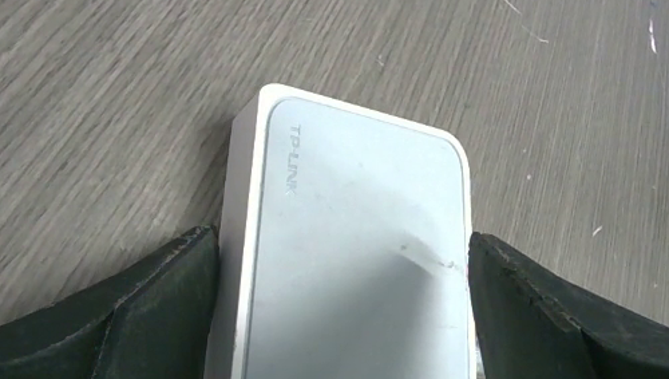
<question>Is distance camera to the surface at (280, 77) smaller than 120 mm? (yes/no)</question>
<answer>no</answer>
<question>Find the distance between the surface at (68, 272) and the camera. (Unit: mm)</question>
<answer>133 mm</answer>
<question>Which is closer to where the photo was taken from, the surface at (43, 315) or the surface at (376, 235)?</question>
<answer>the surface at (43, 315)</answer>
